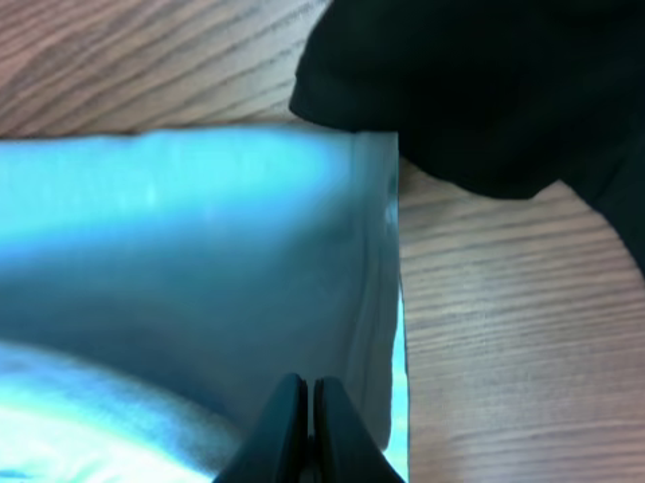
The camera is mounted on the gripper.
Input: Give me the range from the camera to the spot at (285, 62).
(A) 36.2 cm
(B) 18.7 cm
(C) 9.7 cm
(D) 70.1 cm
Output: (B) 18.7 cm
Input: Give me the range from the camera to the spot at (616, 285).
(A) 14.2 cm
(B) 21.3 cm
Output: (B) 21.3 cm
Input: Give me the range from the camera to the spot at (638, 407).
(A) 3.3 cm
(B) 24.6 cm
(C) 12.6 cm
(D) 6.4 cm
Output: (B) 24.6 cm
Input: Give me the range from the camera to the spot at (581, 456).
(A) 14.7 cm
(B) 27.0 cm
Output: (B) 27.0 cm
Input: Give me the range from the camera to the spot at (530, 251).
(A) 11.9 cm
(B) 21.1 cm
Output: (B) 21.1 cm
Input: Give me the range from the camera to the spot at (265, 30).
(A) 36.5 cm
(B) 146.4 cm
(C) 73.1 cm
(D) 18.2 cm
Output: (D) 18.2 cm
